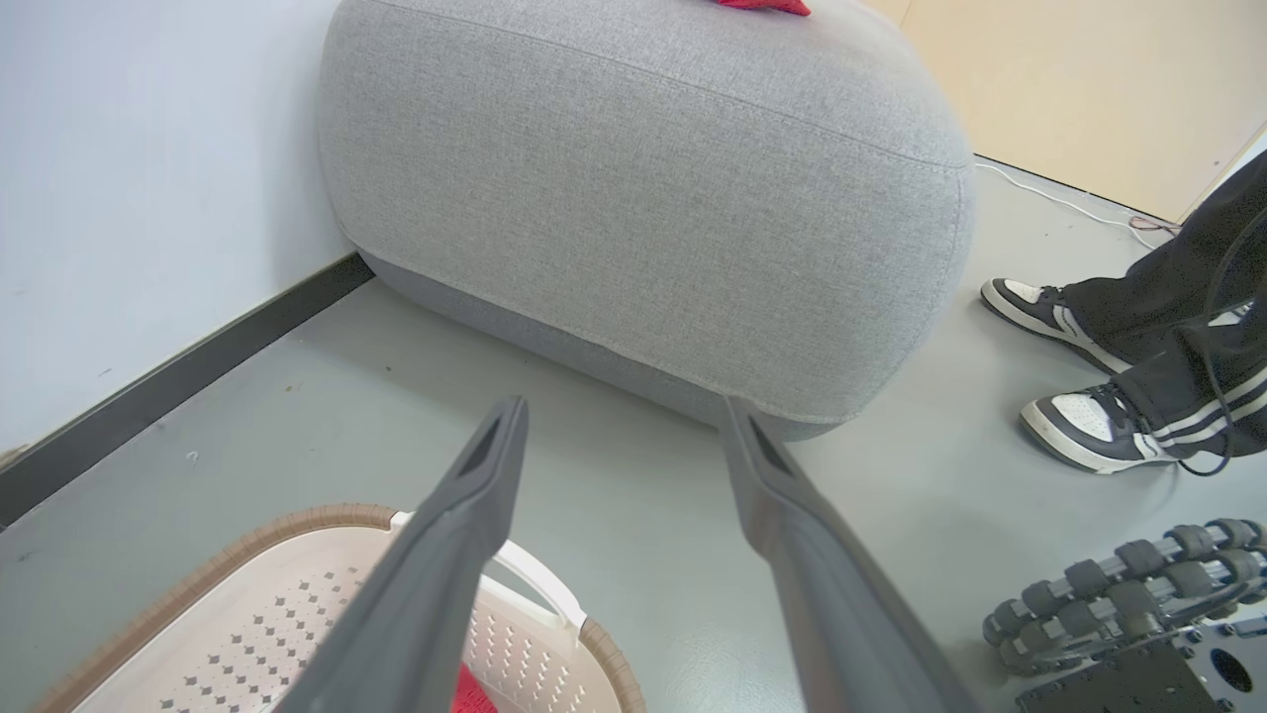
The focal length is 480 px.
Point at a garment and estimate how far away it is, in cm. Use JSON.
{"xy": [1136, 310], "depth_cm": 67.7}
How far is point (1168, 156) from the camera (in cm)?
141.9
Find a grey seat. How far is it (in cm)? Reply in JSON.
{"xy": [648, 179], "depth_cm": 33.1}
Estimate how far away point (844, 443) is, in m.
0.560
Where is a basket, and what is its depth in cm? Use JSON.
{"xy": [209, 655], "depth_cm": 22.1}
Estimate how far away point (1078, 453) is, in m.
0.575
